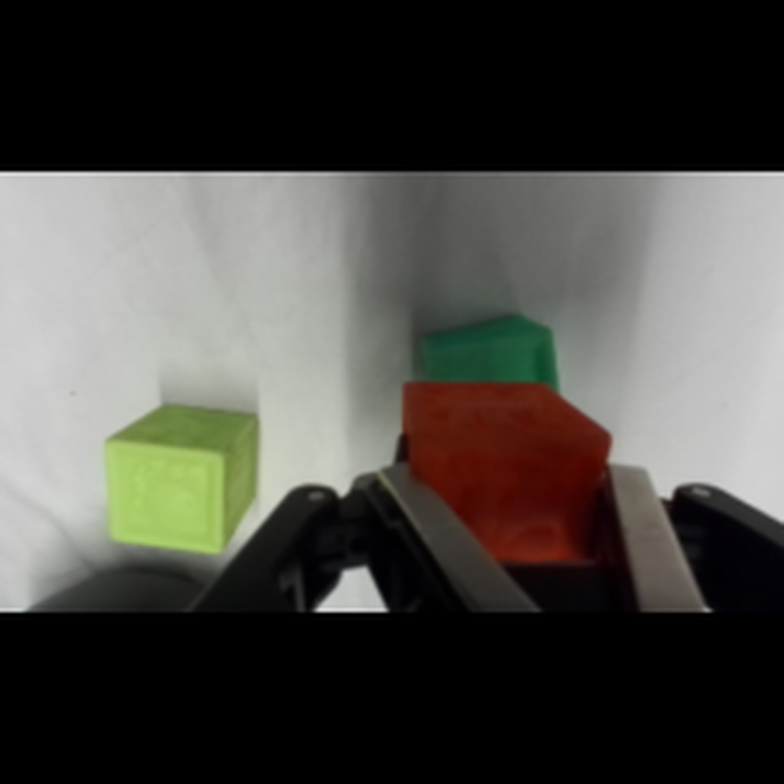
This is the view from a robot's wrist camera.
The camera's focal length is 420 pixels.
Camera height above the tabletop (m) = 0.227
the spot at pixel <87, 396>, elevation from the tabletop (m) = 0.000
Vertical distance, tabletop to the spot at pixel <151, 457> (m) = 0.048
